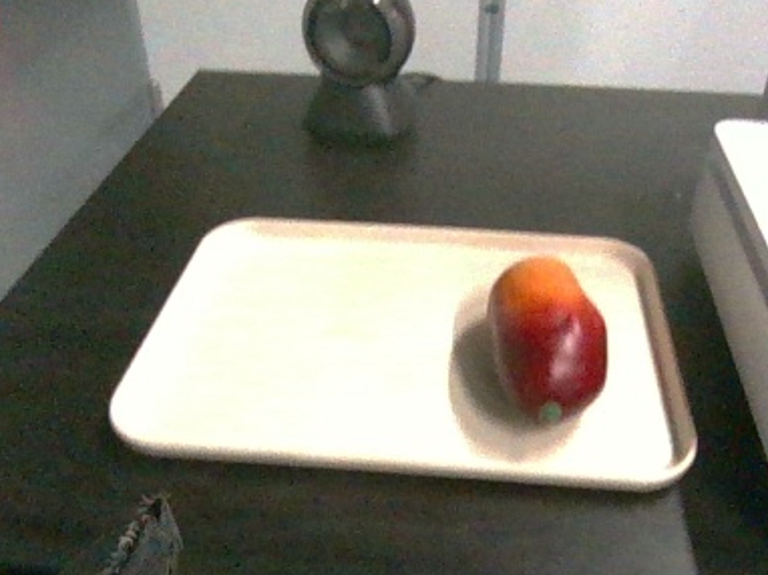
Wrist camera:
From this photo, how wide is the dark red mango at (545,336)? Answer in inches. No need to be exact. 2 inches.
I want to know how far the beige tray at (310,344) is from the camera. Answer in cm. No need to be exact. 48 centimeters.
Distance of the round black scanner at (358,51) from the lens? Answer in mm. 663 millimeters.
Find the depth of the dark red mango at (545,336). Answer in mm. 402 millimeters.
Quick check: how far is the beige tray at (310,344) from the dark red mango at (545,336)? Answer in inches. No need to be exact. 6 inches.
